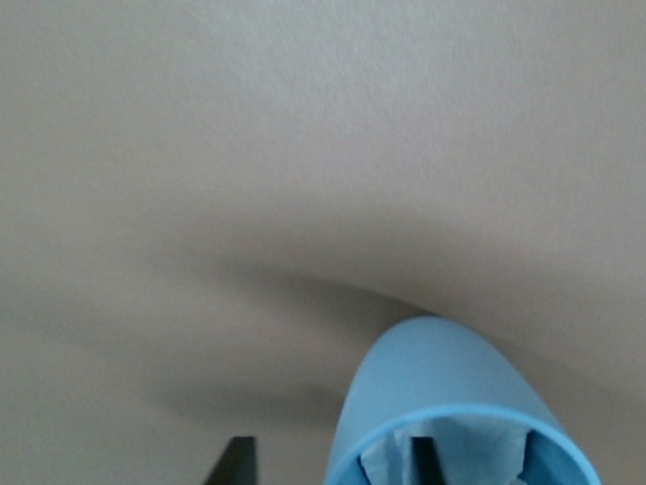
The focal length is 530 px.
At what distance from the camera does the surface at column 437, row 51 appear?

~8 in

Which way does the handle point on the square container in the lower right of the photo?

The container in the lower right has a rounded rim rather than a square one, and no handle is visible on it.

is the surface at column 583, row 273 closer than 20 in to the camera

yes

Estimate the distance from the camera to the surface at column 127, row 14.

~9 in

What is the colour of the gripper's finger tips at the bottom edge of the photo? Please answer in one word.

Black

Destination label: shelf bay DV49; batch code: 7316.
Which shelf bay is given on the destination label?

The destination label gives shelf bay DV49.

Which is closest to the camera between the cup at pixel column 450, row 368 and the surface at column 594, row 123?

the cup at pixel column 450, row 368

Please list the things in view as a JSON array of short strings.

["cup-like container", "pale crumpled material inside the container", "two gripper finger tips", "plain surface"]

